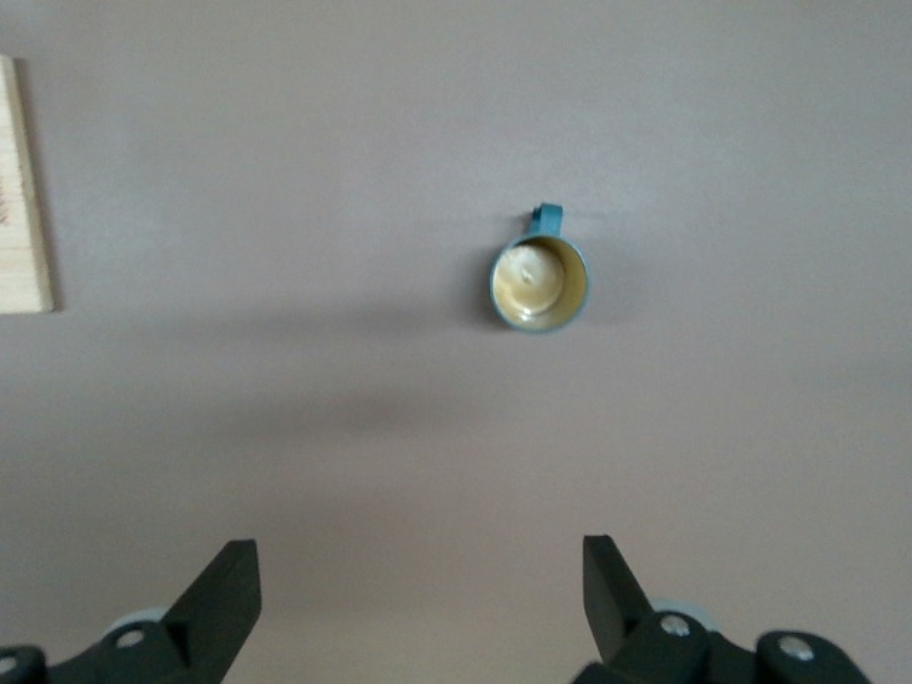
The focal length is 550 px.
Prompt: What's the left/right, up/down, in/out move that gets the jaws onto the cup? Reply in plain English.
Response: Estimate: 3.6 in to the right, 3.3 in up and 15.3 in forward.

